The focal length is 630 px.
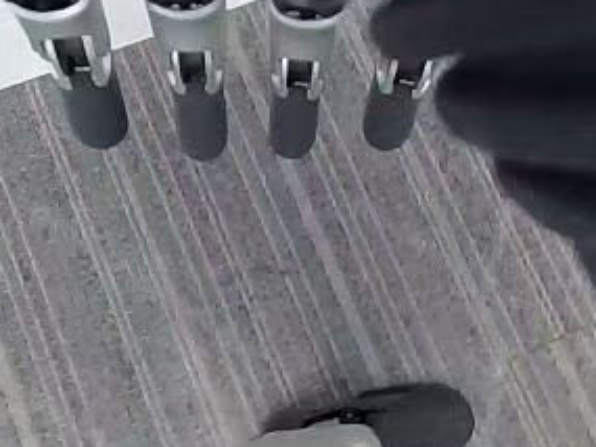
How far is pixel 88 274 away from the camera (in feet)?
1.829

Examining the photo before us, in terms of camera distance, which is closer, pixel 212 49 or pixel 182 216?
pixel 212 49

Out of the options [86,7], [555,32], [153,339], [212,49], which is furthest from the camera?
[153,339]

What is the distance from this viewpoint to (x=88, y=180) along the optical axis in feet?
1.902

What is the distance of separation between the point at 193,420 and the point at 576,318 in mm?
355

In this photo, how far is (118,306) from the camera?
21.71 inches

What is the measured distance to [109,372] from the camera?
1.778 ft

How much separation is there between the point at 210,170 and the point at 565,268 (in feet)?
1.124

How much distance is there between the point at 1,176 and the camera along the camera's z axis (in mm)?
585

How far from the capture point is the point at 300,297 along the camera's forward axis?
1.845ft

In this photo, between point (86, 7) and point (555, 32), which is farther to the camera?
point (86, 7)

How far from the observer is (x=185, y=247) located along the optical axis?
22.14 inches

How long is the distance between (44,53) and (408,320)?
1.512 feet

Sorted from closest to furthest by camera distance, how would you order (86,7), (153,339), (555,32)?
(555,32), (86,7), (153,339)

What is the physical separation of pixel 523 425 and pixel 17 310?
447 millimetres

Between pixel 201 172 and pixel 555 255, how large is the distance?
0.337 m

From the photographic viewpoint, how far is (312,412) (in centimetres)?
54.3

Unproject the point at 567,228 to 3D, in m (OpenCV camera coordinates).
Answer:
(0.032, 0.001, 0.073)

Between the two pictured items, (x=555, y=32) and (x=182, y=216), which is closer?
(x=555, y=32)

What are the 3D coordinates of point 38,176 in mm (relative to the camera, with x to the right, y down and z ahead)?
(-227, -42, 584)

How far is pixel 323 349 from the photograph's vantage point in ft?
1.828

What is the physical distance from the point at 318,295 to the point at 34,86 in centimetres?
32.0

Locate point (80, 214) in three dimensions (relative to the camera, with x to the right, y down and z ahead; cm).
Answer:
(-18.7, -0.9, 57.1)
